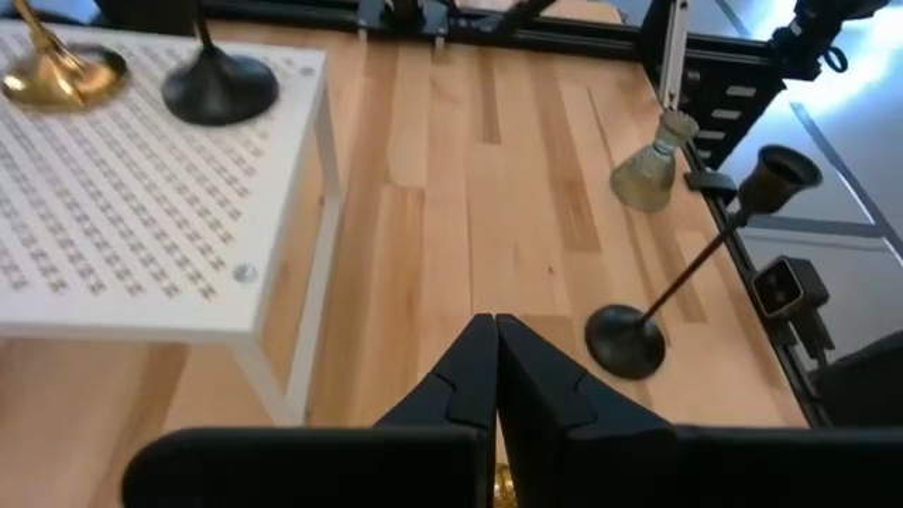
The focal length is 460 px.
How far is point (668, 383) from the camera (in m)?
0.381
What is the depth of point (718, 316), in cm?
43.0
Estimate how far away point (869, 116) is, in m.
2.407
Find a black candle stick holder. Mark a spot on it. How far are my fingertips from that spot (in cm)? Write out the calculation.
Where the fingertips would meet: pixel (496, 338), depth ≈ 11.0 cm
Black candle stick holder: pixel (625, 339), depth ≈ 38.8 cm
Ahead = object depth - fingertip depth = 38.8 - 11.0 = 27.8 cm
Right of the fingertips ≈ 13.6 cm
Down from the fingertips ≈ 4.9 cm
Distance = √(ahead² + right² + down²) = √(27.8² + 13.6² + 4.9²) = 31.3 cm
